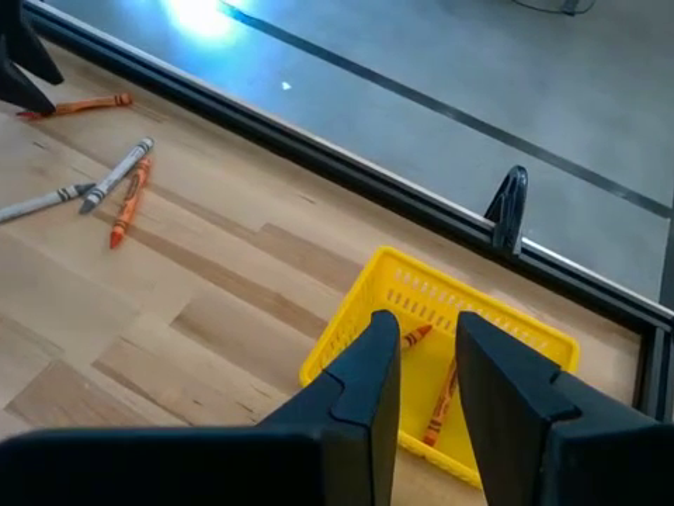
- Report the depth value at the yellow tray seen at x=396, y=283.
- around 0.331m
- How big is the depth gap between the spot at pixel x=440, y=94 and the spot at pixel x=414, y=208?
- around 1.543m
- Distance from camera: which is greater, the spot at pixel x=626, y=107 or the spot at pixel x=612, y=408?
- the spot at pixel x=626, y=107
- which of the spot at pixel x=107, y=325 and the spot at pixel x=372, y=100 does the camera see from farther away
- the spot at pixel x=372, y=100
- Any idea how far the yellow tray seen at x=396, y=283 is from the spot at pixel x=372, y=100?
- around 1.683m
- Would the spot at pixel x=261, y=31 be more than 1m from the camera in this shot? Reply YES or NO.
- YES
